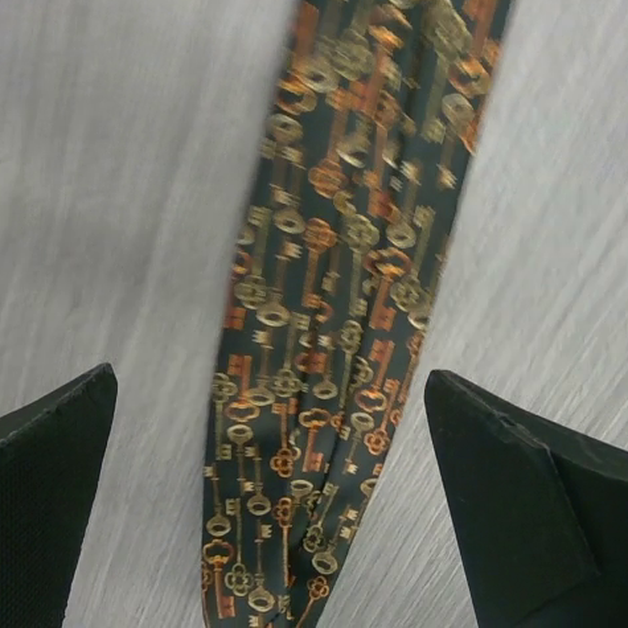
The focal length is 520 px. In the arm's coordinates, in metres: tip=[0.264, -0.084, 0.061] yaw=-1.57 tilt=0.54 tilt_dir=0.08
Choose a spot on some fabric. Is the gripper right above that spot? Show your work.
Fabric: at (327, 325)
Spot straight below the gripper: (282, 322)
Error right in the image ≈ 0.016 m
Error up in the image ≈ -0.001 m
Image right, in the arm's axes = (cos(yaw), sin(yaw)) = (cos(-1.57), sin(-1.57)) = (0.001, -1.000)
Image up, in the arm's axes = (-sin(yaw), cos(yaw)) = (1.000, 0.001)
Move = error right × image right + error up × image up = 0.016 × (0.001, -1.000) + (-0.001) × (1.000, 0.001) = (-0.001, -0.016) m
Target = tip + move = (0.264, -0.084) + (-0.001, -0.016) = (0.263, -0.100) m
Length of the move = √((-0.001)² + (-0.016)²) = 0.016 m
Lined up (within 0.02 m)? 0.016 < 0.02, so yes
